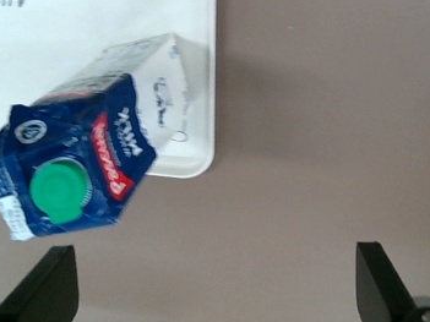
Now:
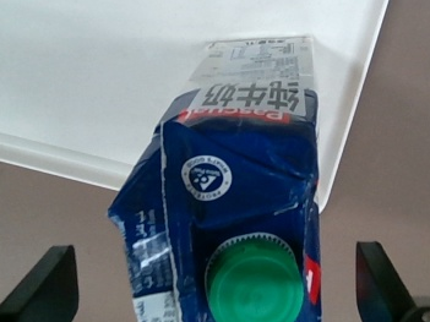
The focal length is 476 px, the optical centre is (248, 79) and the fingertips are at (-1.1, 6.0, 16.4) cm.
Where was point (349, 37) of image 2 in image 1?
[199, 29]
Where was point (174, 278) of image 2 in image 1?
[12, 186]
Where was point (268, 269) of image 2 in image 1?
[61, 175]
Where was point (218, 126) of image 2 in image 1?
[45, 103]
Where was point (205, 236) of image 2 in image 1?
[29, 162]
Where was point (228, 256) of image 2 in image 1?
[40, 171]
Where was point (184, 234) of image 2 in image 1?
[13, 161]
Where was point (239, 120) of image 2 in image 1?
[59, 98]
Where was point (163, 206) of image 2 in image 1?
[1, 149]
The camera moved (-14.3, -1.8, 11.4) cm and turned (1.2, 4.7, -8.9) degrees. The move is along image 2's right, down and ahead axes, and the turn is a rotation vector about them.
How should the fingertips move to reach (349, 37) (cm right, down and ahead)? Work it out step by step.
Match in image 1: (199, 29)
Lens distortion: small
Corrected for the turn = (199, 29) rotated by (-1.2, -4.7, 8.9) degrees = (167, 28)
Disparity in x = 167 - 349 = -182 px
Pixels from centre = 167 - 248 = -81 px
Depth = (focal length · move right - pixels from centre · move ahead) / disparity = (476 · (-14.3) - (-81) · 11.4) / (-182) = (-6806.8 - (-923.4)) / (-182) = -5883.4 / (-182) = 32.3 cm
Right of the camera = (x - centre x) · depth / focal length = (349 - 248) · 32.3 / 476 = 6.9 cm
Down from the camera = (y - centre y) · depth / focal length = (37 - 79) · 32.3 / 476 = -2.8 cm
Offset = (right, down, depth) - fingertips = (6.9, -2.8, 32.3) - (-1.1, 6.0, 16.4) = (8.0, -8.8, 15.9) cm
If I closed now, would that point be between the fingertips? no
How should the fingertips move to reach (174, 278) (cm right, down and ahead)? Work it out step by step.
Match in image 1: (12, 186)
Lens distortion: small
Corrected for the turn = (12, 186) rotated by (-1.2, -4.7, 8.9) degrees = (-55, 159)
Disparity in x = -55 - 174 = -229 px
Pixels from centre = -55 - 248 = -303 px
Depth = (focal length · move right - pixels from centre · move ahead) / disparity = (476 · (-14.3) - (-303) · 11.4) / (-229) = (-6806.8 - (-3454.2)) / (-229) = -3352.6 / (-229) = 14.6 cm
Right of the camera = (x - centre x) · depth / focal length = (174 - 248) · 14.6 / 476 = -2.3 cm
Down from the camera = (y - centre y) · depth / focal length = (278 - 79) · 14.6 / 476 = 6.1 cm
Offset = (right, down, depth) - fingertips = (-2.3, 6.1, 14.6) - (-1.1, 6.0, 16.4) = (-1.2, 0.1, -1.8) cm
If I closed now, would that point be between the fingertips? yes
